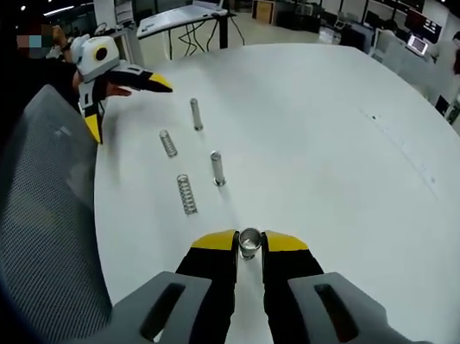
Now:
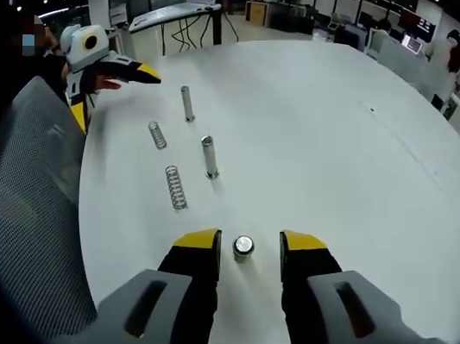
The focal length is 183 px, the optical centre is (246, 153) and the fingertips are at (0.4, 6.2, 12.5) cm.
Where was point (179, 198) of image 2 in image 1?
[189, 204]
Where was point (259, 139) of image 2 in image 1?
[263, 148]
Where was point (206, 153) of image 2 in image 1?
[214, 165]
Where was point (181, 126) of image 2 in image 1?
[190, 134]
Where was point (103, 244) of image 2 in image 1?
[120, 247]
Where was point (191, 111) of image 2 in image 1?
[199, 121]
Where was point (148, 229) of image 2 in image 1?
[162, 233]
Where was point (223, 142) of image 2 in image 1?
[230, 150]
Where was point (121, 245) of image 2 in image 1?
[137, 248]
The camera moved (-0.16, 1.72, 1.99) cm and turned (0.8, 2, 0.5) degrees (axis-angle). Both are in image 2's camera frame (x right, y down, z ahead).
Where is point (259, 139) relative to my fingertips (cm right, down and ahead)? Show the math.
Match in image 1: (263, 148)
Lens distortion: too large to triangulate
Depth by eye ≈ 26.2 cm
Right of the camera = (x − centre x) × depth / focal length = (259 − 246) × 26.2 / 183 = 1.9 cm
Down from the camera = (y − centre y) × depth / focal length = (139 − 153) × 26.2 / 183 = -2.0 cm
From the fingertips = (right, down, depth) − fingertips = (1.9, -2.0, 26.2) − (0.4, 6.2, 12.5) = (1.5, -8.2, 13.7) cm
Is that point where the fingertips would close? no
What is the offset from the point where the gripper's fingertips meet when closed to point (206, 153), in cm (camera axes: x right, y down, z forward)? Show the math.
Match in image 1: (214, 165)
Lens distortion: small
With the camera's turn undone = (214, 165) rotated by (-0.8, -2, -0.5) degrees = (207, 168)
Parallax in y = 168 − 153 = 15 px
Pixels from centre = 168 − 153 = 15 px
Depth = (focal length × move down − pixels from centre × move ahead) / parallax = (183 × 1.72 − 15 × 1.99) / 15 = (314.76 − 29.85) / 15 = 284.91 / 15 = 19.0 cm
Right of the camera = (x − centre x) × depth / focal length = (206 − 246) × 19.0 / 183 = -4.2 cm
Down from the camera = (y − centre y) × depth / focal length = (153 − 153) × 19.0 / 183 = 0.0 cm
From the fingertips = (right, down, depth) − fingertips = (-4.2, 0.0, 19.0) − (0.4, 6.2, 12.5) = (-4.6, -6.2, 6.5) cm
Is that point where the fingertips would close? no
